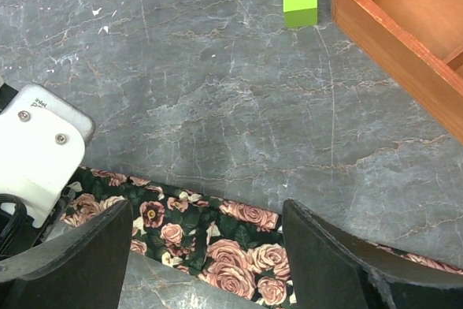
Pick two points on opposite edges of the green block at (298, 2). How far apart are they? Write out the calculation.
Actual size ≈ 2.5 cm
Edge pixels: (283, 3), (317, 2)
Apparent size = √((317 − 283)² + (3 − 2)²) = 34 px
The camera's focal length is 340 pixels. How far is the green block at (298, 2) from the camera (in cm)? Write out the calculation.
Distance from the camera = focal length × actual size / apparent size = 340 × 2.5 / 34 = 25.0 cm
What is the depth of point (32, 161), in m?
0.169
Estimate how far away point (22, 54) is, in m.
0.370
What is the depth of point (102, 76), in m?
0.331
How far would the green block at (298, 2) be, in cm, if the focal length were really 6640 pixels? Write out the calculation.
Distance from the camera = focal length × actual size / apparent size = 6640 × 2.5 / 34 = 488.2 cm
